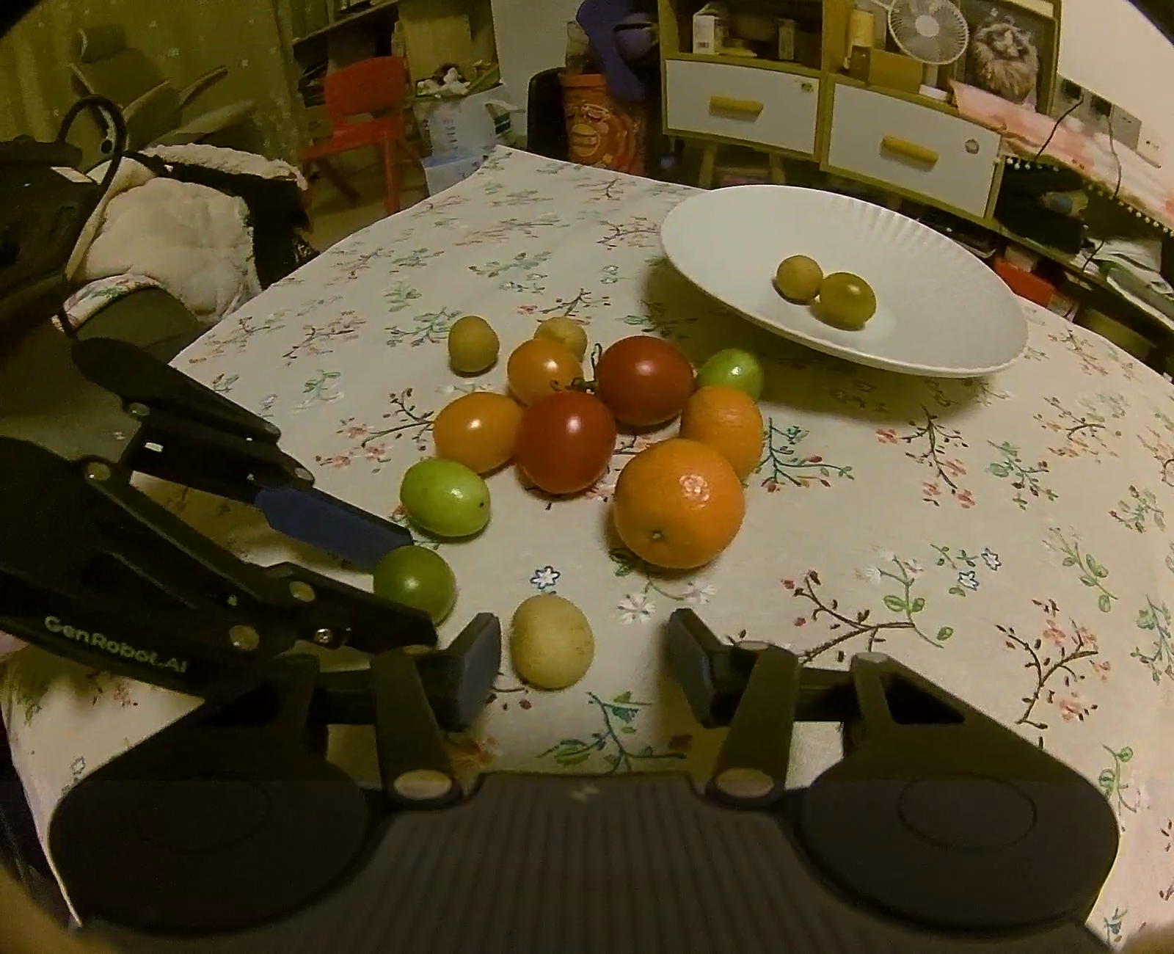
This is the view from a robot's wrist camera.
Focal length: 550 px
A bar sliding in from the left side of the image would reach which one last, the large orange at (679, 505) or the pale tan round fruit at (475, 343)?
the large orange
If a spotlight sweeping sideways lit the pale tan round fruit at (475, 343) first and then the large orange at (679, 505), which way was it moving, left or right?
right
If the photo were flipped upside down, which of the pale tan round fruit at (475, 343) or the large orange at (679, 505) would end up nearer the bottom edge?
the pale tan round fruit
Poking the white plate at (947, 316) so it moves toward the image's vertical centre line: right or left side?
right
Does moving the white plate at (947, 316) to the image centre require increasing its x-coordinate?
no
